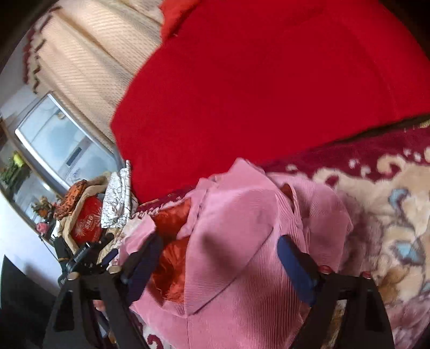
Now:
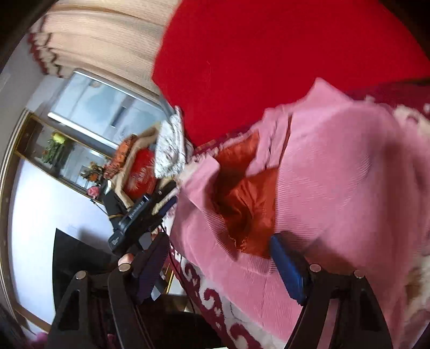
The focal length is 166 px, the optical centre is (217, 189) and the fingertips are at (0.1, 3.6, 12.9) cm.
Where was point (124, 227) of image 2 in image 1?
[70, 268]
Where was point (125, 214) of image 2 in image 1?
[71, 257]
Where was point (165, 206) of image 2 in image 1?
[107, 257]
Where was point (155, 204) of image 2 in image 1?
[99, 256]
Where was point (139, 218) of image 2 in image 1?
[82, 262]
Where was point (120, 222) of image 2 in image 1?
[67, 264]
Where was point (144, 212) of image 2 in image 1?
[87, 258]
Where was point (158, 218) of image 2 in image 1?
[102, 269]
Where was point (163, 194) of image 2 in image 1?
[103, 244]
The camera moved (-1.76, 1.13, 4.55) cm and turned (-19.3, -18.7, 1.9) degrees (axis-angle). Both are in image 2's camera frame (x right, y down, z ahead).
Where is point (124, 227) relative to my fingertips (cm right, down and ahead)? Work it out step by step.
Match in image 1: (70, 268)
Lens distortion: too large to triangulate
Estimated depth ~ 24.3 cm
Right of the camera ~ -15.8 cm
Down from the camera ~ 6.4 cm
From the fingertips = (right, down, depth) - fingertips = (-15.8, 6.4, 24.3) - (0.1, 3.6, 12.9) = (-15.9, 2.8, 11.4) cm
Would the fingertips close on that exact spot? no
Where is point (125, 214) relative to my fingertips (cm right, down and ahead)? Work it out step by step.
Match in image 1: (71, 257)
Lens distortion: too large to triangulate
Estimated depth ~ 27.0 cm
Right of the camera ~ -17.2 cm
Down from the camera ~ 4.7 cm
From the fingertips = (right, down, depth) - fingertips = (-17.2, 4.7, 27.0) - (0.1, 3.6, 12.9) = (-17.3, 1.1, 14.1) cm
Would the fingertips close on that exact spot? no
